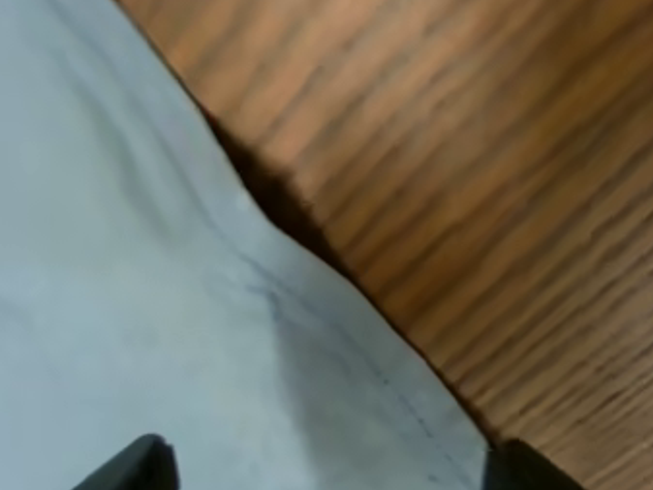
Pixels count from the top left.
Input: Work out how far point (20, 161) is from the camera's viewpoint. In centimeters, please.
Output: 13.8 centimetres.
Input: Determine whether point (369, 231) is positioned at a distance of less than 30 centimetres from the camera. Yes or no?
Output: Yes.
Input: Determine the distance from point (384, 215) to point (132, 61). In centimeters, please.
Output: 5.8 centimetres.
